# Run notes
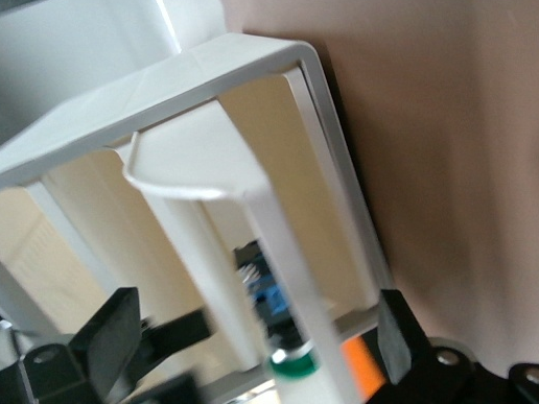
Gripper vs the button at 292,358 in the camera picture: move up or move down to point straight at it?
down
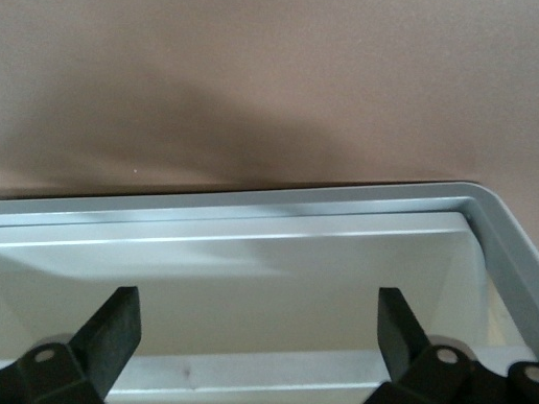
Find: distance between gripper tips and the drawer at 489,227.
roughly 4.2 in
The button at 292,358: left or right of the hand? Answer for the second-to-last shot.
right
